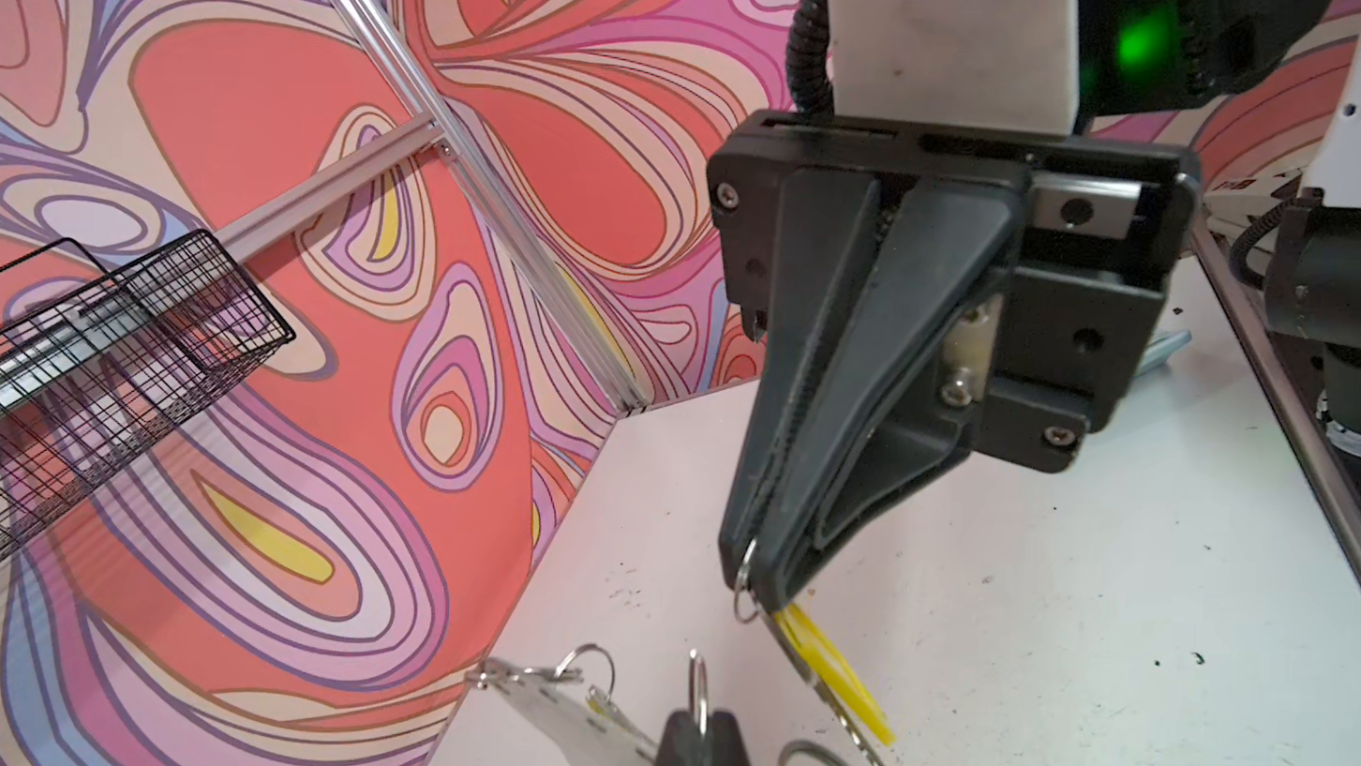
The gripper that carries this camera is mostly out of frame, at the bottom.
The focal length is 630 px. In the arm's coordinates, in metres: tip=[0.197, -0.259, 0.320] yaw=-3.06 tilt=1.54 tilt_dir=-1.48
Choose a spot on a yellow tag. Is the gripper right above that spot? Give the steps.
Yellow tag: at (808, 637)
Going straight down, the gripper lands: below the image
Gap right in the image ≈ 0.017 m
Gap up in the image ≈ 0.025 m
Image right, in the arm's axes = (cos(yaw), sin(yaw)) = (cos(-3.06), sin(-3.06)) = (-0.997, -0.082)
Image up, in the arm's axes = (-sin(yaw), cos(yaw)) = (0.082, -0.997)
Move = gap right × image right + gap up × image up = 0.017 × (-0.997, -0.082) + 0.025 × (0.082, -0.997) = (-0.015, -0.026) m
New position = tip + move = (0.197, -0.259) + (-0.015, -0.026) = (0.182, -0.285) m
Distance to move = √((-0.015)² + (-0.026)²) = 0.030 m
Lined up (within 0.02 m)? 0.030 ≥ 0.02, so no
